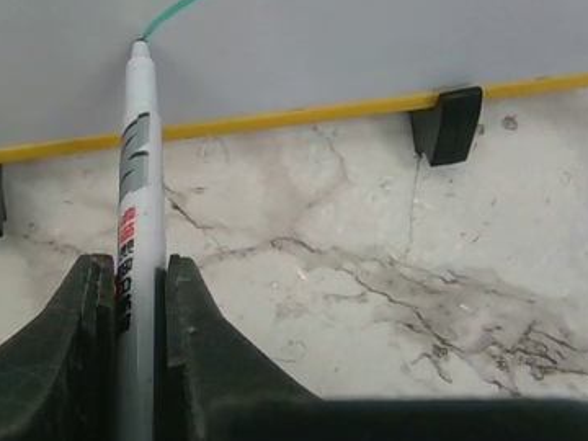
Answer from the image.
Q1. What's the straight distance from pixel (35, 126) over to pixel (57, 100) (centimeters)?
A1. 1.4 cm

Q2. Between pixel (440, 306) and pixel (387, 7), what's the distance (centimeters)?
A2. 11.6 cm

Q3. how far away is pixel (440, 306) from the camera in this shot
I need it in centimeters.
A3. 26.9 cm

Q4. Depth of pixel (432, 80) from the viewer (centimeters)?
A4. 22.4 cm

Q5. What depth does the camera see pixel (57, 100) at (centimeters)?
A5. 19.6 cm

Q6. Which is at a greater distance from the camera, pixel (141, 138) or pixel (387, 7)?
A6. pixel (387, 7)

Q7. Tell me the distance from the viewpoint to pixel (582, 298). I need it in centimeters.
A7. 27.9 cm

